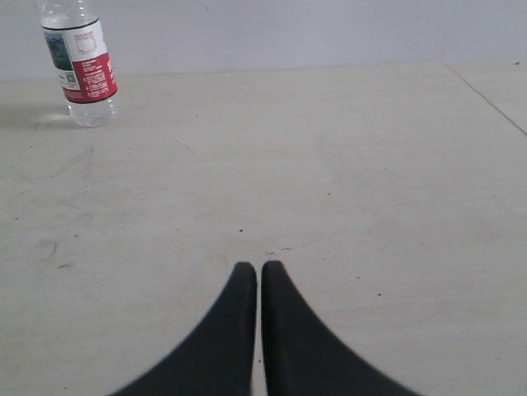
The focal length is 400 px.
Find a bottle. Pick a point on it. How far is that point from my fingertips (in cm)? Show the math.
Where the fingertips would meet: pixel (260, 289), depth ≈ 12.0 cm
Bottle: pixel (70, 22), depth ≈ 44.1 cm
Ahead = object depth − fingertip depth = 44.1 − 12.0 = 32.1 cm
Right of the fingertips ≈ -20.6 cm
Down from the fingertips ≈ -20.2 cm
Total distance = √(ahead² + right² + down²) = √(32.1² + (-20.6)² + (-20.2)²) = 43.2 cm
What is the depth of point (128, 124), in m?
0.520
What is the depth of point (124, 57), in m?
0.618
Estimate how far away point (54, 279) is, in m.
0.326
